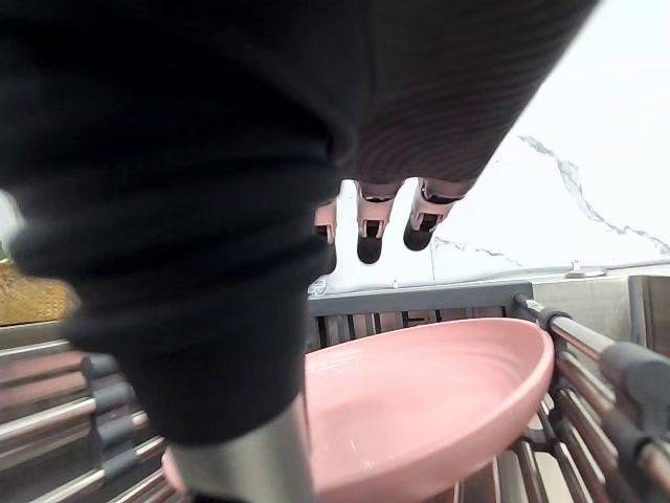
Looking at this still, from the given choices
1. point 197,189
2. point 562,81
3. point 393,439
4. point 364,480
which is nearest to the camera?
point 197,189

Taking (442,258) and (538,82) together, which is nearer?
(538,82)

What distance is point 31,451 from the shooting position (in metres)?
0.149

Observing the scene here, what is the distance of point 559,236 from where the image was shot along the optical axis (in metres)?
0.382

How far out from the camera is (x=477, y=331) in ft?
0.706

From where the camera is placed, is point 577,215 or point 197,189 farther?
point 577,215

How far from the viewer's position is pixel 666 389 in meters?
0.075

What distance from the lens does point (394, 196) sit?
0.136 m

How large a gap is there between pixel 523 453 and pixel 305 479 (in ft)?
0.471

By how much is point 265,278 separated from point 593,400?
140mm

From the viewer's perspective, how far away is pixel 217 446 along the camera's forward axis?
0.062 metres

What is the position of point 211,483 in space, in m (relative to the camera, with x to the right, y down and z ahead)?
(-0.023, 0.044, 0.064)

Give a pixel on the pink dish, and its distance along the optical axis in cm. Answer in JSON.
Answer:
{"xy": [420, 410], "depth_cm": 19.2}

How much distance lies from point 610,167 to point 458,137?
0.414 meters

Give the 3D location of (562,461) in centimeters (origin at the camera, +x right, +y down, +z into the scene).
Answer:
(11.0, 9.2, 14.6)

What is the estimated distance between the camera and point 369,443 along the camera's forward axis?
182 millimetres

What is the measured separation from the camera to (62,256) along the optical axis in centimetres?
4.7

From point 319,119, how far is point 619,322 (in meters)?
0.282
